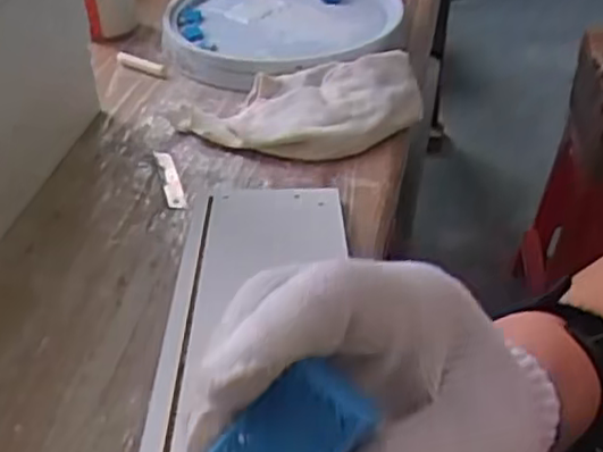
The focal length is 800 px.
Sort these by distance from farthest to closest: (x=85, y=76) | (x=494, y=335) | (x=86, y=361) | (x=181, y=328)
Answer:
(x=85, y=76), (x=86, y=361), (x=181, y=328), (x=494, y=335)

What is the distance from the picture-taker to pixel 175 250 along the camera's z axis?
69.7 centimetres

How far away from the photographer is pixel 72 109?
3.173 feet

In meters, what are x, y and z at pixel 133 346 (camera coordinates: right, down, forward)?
(-0.126, 0.091, 0.595)

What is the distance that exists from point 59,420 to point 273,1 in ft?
2.438

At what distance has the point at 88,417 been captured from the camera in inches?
21.68

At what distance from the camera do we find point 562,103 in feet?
9.215

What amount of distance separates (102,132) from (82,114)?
0.375 ft

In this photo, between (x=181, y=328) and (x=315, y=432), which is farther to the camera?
(x=181, y=328)

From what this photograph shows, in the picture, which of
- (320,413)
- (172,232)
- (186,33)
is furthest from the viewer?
(186,33)

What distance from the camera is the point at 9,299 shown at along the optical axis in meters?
0.643

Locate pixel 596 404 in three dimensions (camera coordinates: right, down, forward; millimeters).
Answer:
(118, 72, 326)

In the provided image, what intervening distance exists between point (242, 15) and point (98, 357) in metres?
0.618

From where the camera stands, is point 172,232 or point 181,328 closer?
point 181,328

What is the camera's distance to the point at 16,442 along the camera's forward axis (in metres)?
0.545

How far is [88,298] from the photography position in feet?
2.207

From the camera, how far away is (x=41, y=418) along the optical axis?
0.559 metres

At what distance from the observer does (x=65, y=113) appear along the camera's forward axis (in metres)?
0.968

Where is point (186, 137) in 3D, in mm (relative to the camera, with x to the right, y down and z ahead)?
(-126, -97, 870)

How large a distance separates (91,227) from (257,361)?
57.4 centimetres

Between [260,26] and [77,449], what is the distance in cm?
65.7

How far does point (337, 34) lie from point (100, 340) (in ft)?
2.080
